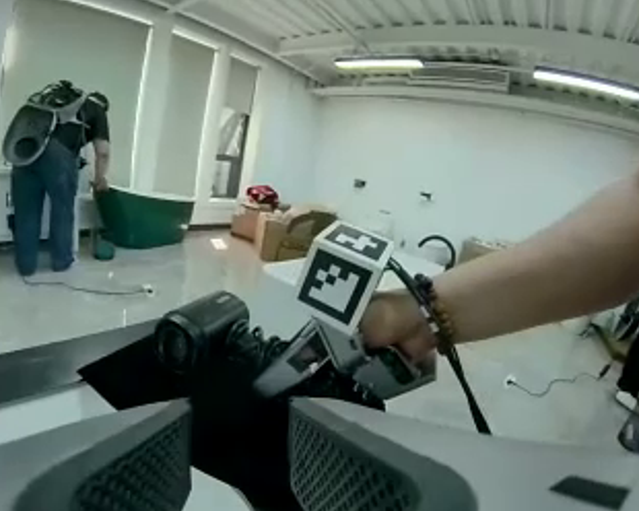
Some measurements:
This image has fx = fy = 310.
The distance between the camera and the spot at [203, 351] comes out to thirty-four centimetres.
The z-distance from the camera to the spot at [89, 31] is two hundred twenty-seven centimetres.
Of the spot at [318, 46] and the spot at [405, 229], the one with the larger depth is the spot at [405, 229].
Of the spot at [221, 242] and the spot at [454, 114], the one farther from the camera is the spot at [454, 114].
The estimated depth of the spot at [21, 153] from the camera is one hundred forty-four centimetres.
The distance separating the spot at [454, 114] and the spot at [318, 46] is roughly two hundred thirty-four centimetres.
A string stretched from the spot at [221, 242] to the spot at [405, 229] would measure three hundred six centimetres.
